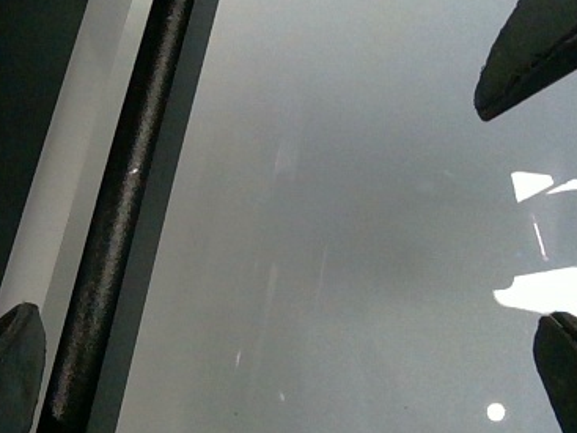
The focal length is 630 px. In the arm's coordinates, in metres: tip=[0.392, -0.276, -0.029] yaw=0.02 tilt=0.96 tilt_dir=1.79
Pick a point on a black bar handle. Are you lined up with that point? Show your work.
Black bar handle: pixel (151, 125)
Going straight down, the gripper lands at: (352, 409)
Error right in the picture ≈ -0.014 m
Error up in the picture ≈ 0.025 m
Picture right, in the arm's axes = (cos(yaw), sin(yaw)) = (cos(0.02), sin(0.02)) = (1.000, 0.020)
Picture up, in the arm's axes = (-sin(yaw), cos(yaw)) = (-0.020, 1.000)
Move = error right × picture right + error up × picture up = -0.014 × (1.000, 0.020) + 0.025 × (-0.020, 1.000) = (-0.015, 0.025) m
Target = tip + move = (0.392, -0.276) + (-0.015, 0.025) = (0.377, -0.251) m
Distance to move = √((-0.015)² + 0.025²) = 0.029 m
Lined up (within 0.02 m)? 0.029 ≥ 0.02, so no
